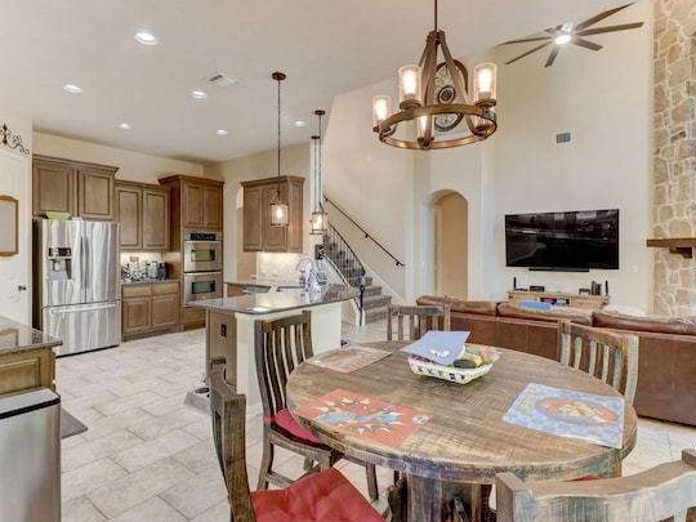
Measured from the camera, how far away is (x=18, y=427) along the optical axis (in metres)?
1.81

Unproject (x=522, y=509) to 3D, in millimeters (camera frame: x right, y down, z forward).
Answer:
(264, 376, 597)

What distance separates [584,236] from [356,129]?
5267 mm

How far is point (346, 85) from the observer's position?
4167 millimetres

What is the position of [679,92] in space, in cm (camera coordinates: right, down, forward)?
(482, -245, 569)

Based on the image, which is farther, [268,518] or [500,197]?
[500,197]

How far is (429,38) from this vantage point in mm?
2355

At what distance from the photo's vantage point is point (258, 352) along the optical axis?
2.02m

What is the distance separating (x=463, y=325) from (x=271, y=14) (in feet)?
10.3

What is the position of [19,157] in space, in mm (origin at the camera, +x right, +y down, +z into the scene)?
(-4106, -1292, 4965)

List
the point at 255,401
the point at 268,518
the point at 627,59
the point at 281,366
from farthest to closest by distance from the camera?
the point at 627,59 → the point at 255,401 → the point at 281,366 → the point at 268,518

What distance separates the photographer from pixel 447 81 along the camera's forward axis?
25.0 feet

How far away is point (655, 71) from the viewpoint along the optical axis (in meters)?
5.97

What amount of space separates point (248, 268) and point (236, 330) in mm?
4593

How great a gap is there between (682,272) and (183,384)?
22.6ft

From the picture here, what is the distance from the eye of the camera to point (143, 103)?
4660 mm

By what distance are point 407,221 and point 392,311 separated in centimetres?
554

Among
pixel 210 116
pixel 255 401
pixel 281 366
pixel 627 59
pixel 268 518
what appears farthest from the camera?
pixel 627 59

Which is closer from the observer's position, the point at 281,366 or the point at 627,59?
the point at 281,366

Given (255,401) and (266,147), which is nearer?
(255,401)

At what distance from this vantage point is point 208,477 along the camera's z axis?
8.12 feet

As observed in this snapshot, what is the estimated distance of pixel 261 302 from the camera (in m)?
3.73

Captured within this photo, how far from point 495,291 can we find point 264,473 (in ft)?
20.7
